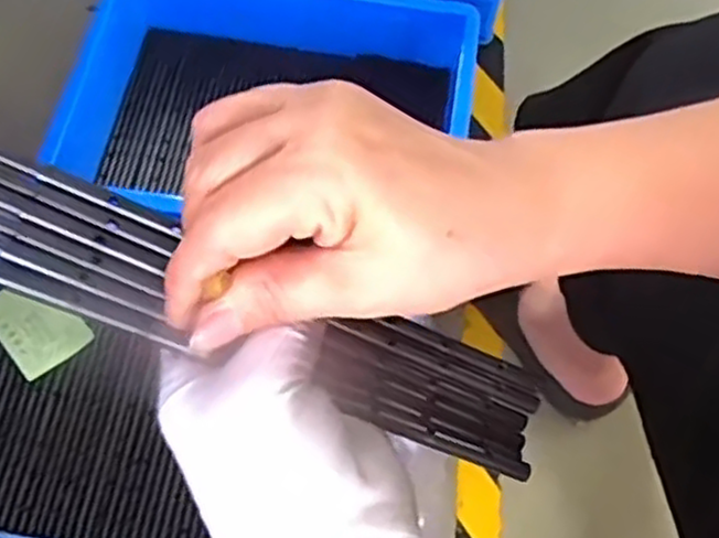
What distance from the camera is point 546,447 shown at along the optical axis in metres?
0.777

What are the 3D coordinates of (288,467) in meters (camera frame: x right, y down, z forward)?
(-0.021, 0.060, 0.242)

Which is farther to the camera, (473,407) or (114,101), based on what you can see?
(114,101)

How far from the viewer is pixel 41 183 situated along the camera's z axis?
0.279 metres

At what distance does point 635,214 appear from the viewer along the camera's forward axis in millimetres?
280

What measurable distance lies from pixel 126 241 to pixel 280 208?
76 mm

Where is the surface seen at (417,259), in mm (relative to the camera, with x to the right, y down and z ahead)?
(18, -3, 243)

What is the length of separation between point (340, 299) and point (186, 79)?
0.768 m

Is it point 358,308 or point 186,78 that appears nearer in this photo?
point 358,308

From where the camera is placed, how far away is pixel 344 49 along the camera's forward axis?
0.973m

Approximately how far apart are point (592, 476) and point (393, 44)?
20.78 inches

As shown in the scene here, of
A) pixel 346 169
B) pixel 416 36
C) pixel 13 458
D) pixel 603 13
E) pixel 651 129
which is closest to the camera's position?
pixel 346 169

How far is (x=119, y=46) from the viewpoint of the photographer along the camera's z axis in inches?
37.50

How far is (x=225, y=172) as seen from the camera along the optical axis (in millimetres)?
254

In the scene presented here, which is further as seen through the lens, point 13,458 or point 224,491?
point 13,458

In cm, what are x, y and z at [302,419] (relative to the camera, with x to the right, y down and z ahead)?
(-1.7, 4.6, 24.6)

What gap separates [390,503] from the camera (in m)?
0.256

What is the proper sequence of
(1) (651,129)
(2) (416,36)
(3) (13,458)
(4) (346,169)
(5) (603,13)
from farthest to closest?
1. (5) (603,13)
2. (2) (416,36)
3. (3) (13,458)
4. (1) (651,129)
5. (4) (346,169)

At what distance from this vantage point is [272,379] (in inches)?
10.00

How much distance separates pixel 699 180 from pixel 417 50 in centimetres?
68.9

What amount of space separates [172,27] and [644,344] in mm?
729

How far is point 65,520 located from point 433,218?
536 mm

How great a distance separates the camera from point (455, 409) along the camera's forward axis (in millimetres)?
319
